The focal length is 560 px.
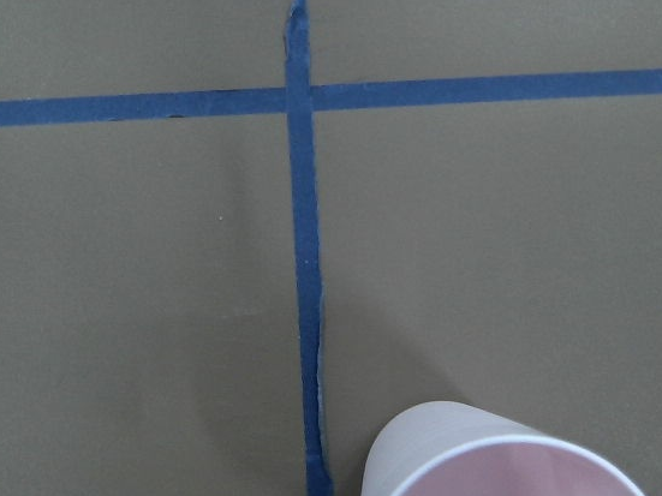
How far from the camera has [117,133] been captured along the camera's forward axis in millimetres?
214

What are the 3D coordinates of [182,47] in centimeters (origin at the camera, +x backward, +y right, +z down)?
(-21.6, -5.7, -7.7)

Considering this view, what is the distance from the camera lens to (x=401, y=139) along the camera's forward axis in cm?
21.7

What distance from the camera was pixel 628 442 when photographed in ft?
0.702

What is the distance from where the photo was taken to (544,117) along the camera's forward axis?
21.8 centimetres

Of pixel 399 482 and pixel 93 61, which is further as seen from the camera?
pixel 93 61

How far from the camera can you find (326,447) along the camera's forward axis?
0.691 feet

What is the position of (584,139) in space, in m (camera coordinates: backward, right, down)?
(-0.218, 0.099, -0.042)

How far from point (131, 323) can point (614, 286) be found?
0.186m

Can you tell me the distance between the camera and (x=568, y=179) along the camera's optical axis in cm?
21.7

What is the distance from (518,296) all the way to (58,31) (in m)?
0.204

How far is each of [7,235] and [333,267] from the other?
12.4 centimetres

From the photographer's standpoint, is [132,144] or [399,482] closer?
[399,482]

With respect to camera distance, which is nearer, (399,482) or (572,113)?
(399,482)

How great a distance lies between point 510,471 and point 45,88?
0.750 ft

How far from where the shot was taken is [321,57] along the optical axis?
0.217 m

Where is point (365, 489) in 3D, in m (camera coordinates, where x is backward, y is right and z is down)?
(-0.188, 0.012, 0.081)

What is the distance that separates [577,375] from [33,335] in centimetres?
20.8

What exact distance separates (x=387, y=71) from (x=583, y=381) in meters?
0.141

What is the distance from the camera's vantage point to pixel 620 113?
0.718 ft

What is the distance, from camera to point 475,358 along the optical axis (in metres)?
0.214
